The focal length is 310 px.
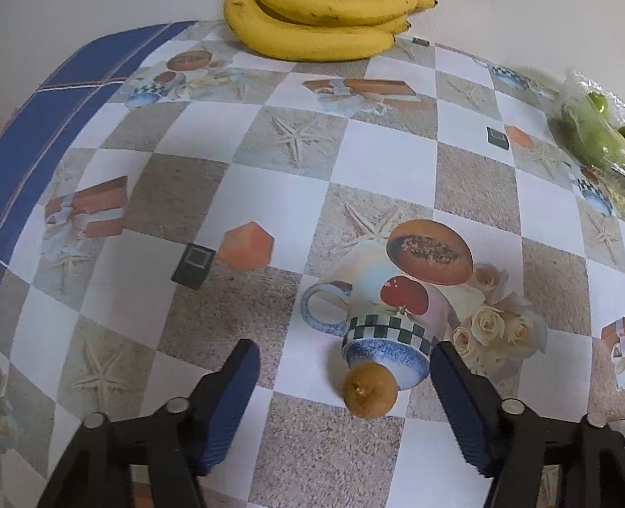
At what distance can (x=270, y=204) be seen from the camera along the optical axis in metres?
0.18

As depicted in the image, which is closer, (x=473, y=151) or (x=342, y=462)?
(x=342, y=462)

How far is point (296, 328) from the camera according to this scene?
15.1cm

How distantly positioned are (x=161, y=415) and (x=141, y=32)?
49.6cm

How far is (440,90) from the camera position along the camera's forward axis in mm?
237

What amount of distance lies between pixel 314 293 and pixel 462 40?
1.133 feet

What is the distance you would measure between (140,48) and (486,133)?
41.2 cm

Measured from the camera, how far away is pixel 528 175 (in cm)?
19.5

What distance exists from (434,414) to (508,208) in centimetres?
14.4

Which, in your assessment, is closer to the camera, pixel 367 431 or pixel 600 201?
pixel 367 431

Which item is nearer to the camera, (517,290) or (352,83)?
(517,290)

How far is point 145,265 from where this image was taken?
16.4cm

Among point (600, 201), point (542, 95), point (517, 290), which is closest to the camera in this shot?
point (517, 290)

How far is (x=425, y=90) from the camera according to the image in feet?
0.77

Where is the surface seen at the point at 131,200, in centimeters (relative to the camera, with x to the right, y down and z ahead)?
(-12.4, -3.6, 18.4)

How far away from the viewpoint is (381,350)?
0.15m

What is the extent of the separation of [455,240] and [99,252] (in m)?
0.23

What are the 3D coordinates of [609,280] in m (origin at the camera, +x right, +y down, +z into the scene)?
(0.229, 0.019, 0.157)

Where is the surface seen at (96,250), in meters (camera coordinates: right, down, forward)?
(-0.144, -0.003, 0.169)

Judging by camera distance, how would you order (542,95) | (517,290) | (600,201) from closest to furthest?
(517,290), (600,201), (542,95)

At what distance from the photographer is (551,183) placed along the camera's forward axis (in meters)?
0.19

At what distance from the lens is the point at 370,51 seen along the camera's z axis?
238 mm

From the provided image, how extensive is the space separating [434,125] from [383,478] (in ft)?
0.78
